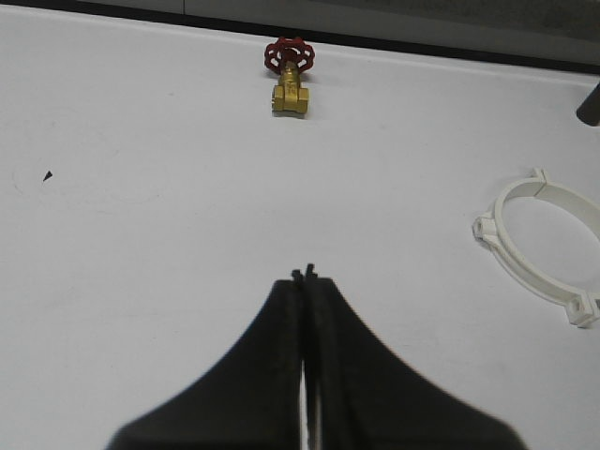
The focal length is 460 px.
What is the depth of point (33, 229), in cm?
34.2
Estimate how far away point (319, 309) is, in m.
0.10
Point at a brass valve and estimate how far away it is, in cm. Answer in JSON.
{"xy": [288, 56], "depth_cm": 47.5}
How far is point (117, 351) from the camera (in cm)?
30.0
